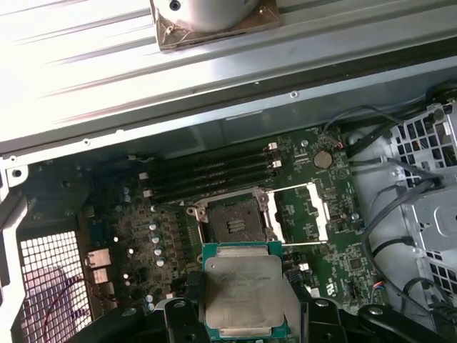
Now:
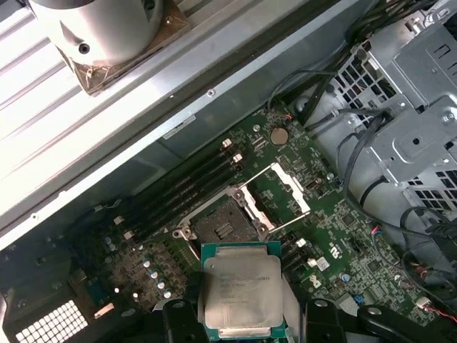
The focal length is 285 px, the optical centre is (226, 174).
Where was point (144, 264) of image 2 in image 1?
[150, 226]
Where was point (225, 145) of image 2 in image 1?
[270, 147]
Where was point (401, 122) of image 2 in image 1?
[451, 194]
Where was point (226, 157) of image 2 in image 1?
[265, 159]
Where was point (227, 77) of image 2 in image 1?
[315, 86]
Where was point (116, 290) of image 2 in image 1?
[115, 239]
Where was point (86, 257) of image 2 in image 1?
[99, 197]
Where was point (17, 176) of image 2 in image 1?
[65, 98]
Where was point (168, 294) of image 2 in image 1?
[161, 262]
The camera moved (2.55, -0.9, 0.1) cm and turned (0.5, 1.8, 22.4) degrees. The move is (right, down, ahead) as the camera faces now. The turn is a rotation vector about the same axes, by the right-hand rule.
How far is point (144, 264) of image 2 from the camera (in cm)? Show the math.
In image 1: (150, 226)
Lens distortion: small
With the camera's turn undone = (150, 226) rotated by (-0.5, -1.8, -22.4) degrees = (167, 256)
Parallax in x = 167 - 144 = 23 px
Pixels from centre = 167 - 226 = -59 px
Depth = (focal length * move right - pixels from centre * move ahead) / parallax = (285 * 2.55 - (-59) * 0.1) / 23 = (726.75 - (-5.9)) / 23 = 732.65 / 23 = 31.9 cm
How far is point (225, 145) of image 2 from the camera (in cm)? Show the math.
In image 1: (270, 147)
Lens distortion: small
With the camera's turn undone = (270, 147) rotated by (-0.5, -1.8, -22.4) degrees = (248, 137)
Parallax in x = 248 - 225 = 23 px
Pixels from centre = 248 - 226 = 22 px
Depth = (focal length * move right - pixels from centre * move ahead) / parallax = (285 * 2.55 - 22 * 0.1) / 23 = (726.75 - 2.2) / 23 = 724.55 / 23 = 31.5 cm
